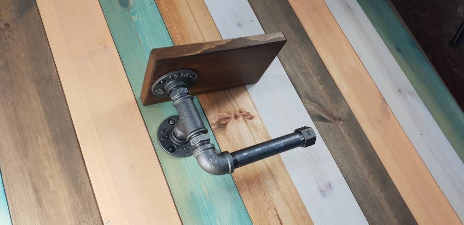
closer to camera (pixel (59, 151) vs pixel (343, 85)): Pixel (59, 151).
the pipe elbow joint depth from viewpoint: 85.4 centimetres.
viewer distance to the dark brown plank at (214, 63): 90.6 centimetres.
sensor-to-pixel (38, 94) distance: 91.2 centimetres.
pixel (379, 126) depth value: 107.5 centimetres.
